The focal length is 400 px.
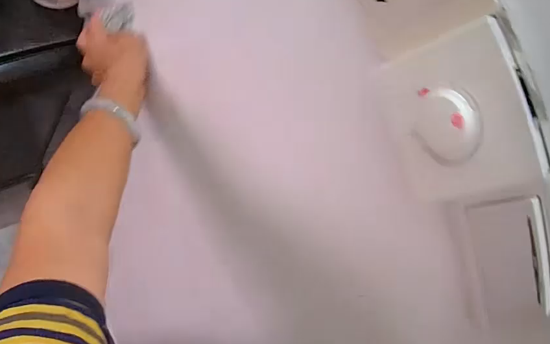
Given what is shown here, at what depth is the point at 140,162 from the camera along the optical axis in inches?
21.39

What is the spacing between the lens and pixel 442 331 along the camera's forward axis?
0.848 ft

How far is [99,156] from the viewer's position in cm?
31.7

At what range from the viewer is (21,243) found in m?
0.241

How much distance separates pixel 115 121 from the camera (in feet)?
1.191

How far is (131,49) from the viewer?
1.398 ft

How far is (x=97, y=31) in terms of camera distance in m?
0.430

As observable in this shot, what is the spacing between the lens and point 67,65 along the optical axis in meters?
0.507

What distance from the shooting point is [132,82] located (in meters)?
0.430
